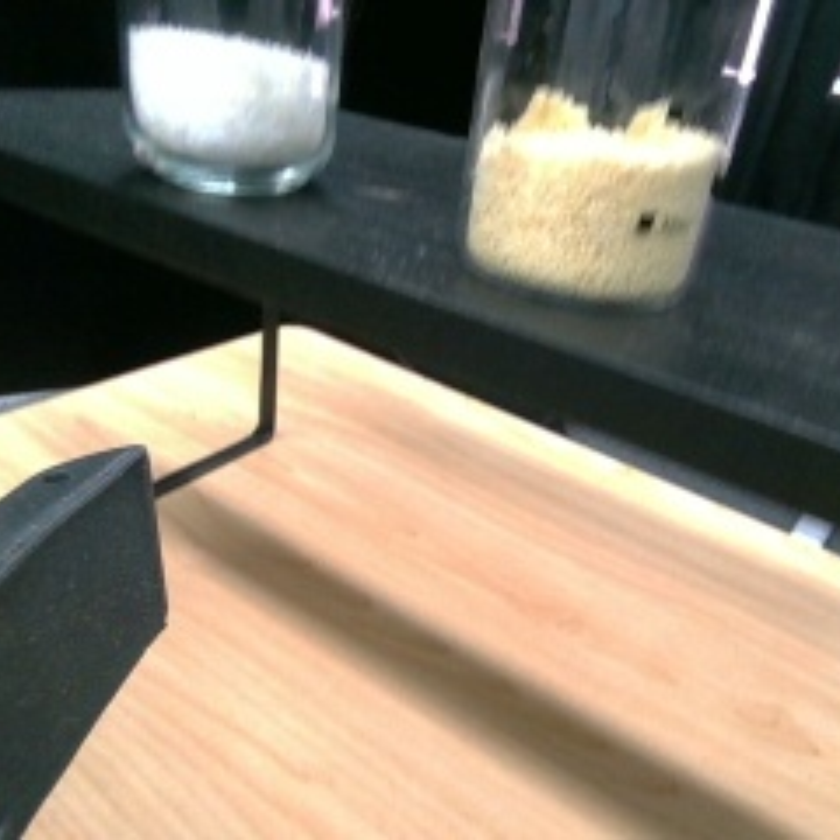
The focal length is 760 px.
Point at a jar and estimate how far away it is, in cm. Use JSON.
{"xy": [229, 61], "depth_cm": 19.2}
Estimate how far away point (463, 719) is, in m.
0.33
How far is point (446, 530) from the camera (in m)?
0.45
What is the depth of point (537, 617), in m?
0.39
